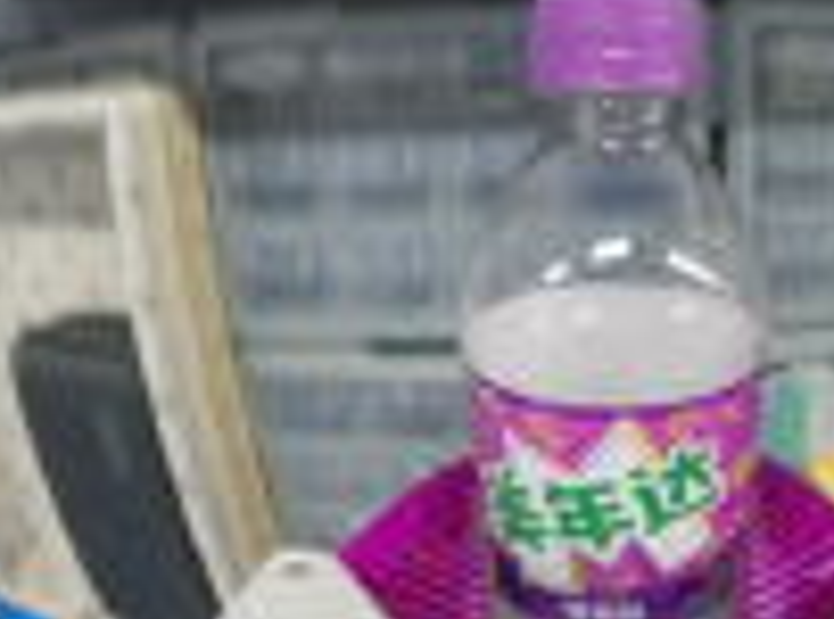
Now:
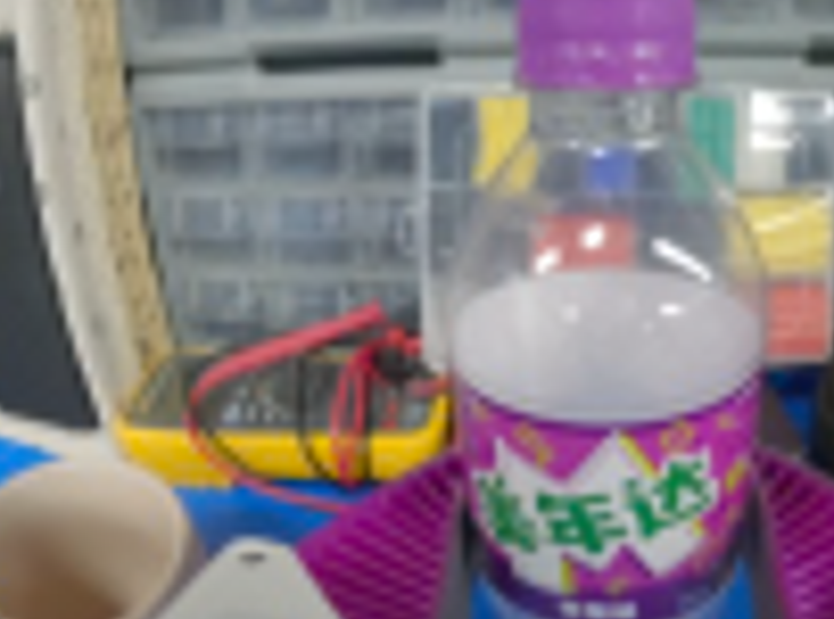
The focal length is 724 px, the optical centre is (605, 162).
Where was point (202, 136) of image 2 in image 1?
[315, 406]
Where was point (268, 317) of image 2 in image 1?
hidden
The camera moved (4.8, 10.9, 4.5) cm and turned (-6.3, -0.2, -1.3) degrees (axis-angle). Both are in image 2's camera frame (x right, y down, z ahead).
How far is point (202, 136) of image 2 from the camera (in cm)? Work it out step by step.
In image 1: (315, 406)
Lens distortion: too large to triangulate
Estimated depth: about 34.9 cm
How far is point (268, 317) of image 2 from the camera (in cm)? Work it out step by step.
In image 1: hidden, so can't triangulate
Estimated depth: about 38.1 cm
